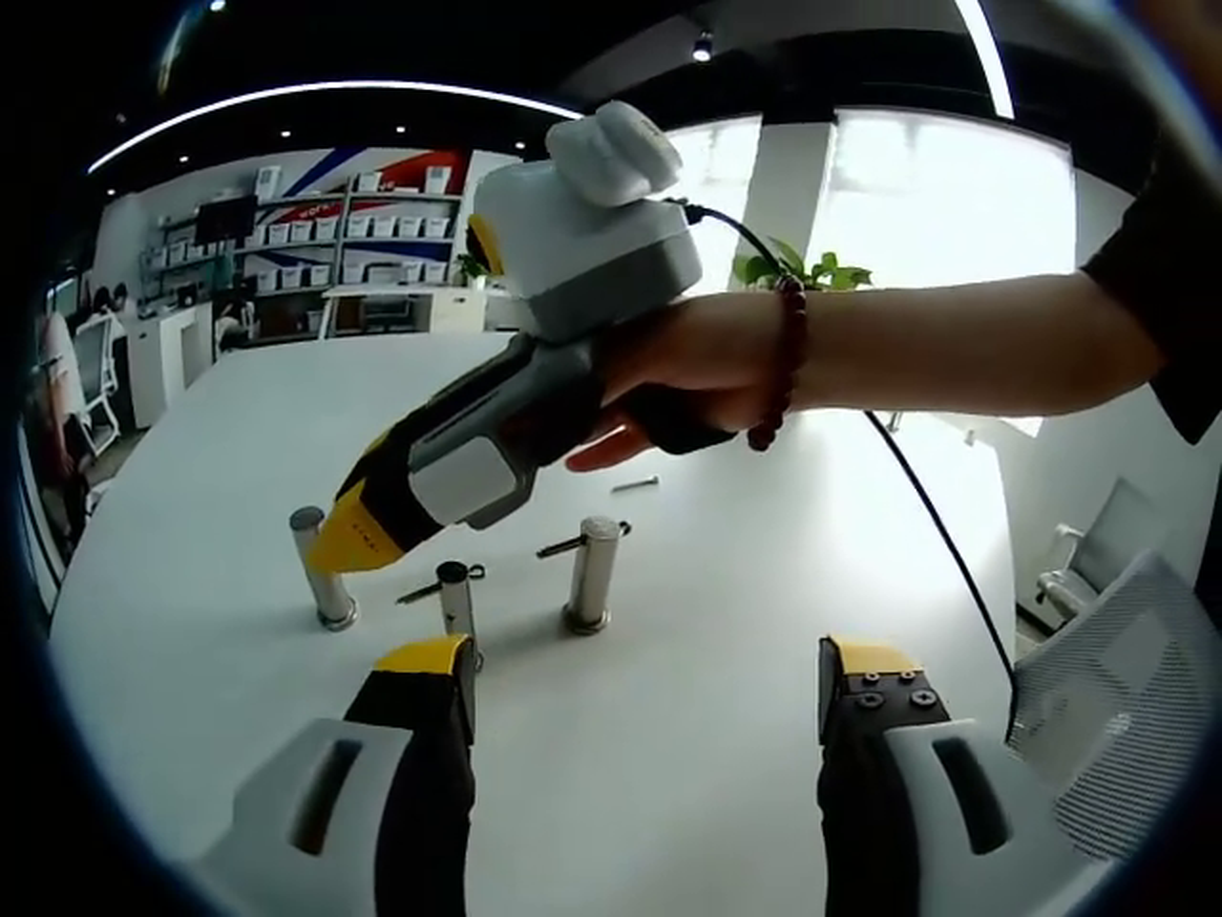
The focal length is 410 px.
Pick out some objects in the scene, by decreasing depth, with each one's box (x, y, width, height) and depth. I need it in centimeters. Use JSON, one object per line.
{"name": "white storage bin", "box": [403, 260, 21, 25], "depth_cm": 400.3}
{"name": "white storage bin", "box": [397, 216, 27, 23], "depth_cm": 371.2}
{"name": "white storage bin", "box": [424, 166, 29, 29], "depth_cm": 362.5}
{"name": "white storage bin", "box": [372, 216, 25, 23], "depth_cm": 351.2}
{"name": "white storage bin", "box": [348, 216, 22, 23], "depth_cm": 333.0}
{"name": "green potted plant", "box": [456, 252, 35, 36], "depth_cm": 281.4}
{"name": "green potted plant", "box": [733, 237, 140, 55], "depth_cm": 77.8}

